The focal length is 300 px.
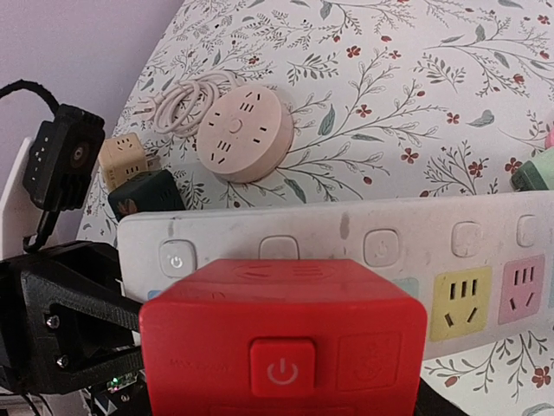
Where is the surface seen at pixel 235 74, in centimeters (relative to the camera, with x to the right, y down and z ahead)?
(-5.5, -16.9, 34.8)

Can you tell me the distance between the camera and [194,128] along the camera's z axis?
0.352 m

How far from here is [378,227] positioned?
0.114m

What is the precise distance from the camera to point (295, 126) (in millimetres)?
286

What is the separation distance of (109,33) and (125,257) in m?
0.530

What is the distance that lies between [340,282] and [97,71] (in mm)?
571

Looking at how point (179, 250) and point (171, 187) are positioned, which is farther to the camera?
point (171, 187)

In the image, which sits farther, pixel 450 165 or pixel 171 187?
pixel 171 187

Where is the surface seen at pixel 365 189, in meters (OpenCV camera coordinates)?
(0.073, -0.014, 0.240)

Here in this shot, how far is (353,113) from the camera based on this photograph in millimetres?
262

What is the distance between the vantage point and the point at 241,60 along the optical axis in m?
0.352

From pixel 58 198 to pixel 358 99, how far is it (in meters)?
0.256

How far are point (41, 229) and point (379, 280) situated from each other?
167 millimetres

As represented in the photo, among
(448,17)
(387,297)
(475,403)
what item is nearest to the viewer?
(387,297)

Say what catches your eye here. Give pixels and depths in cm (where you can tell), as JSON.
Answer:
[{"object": "white power strip", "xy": [346, 235], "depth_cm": 11.4}, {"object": "round pink socket", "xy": [240, 130], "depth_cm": 27.8}, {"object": "coiled white cable", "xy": [177, 99]}, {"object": "red cube", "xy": [286, 339], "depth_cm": 5.1}]

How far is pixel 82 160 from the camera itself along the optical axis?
132 mm

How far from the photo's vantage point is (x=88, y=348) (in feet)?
0.401

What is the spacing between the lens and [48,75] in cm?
35.5
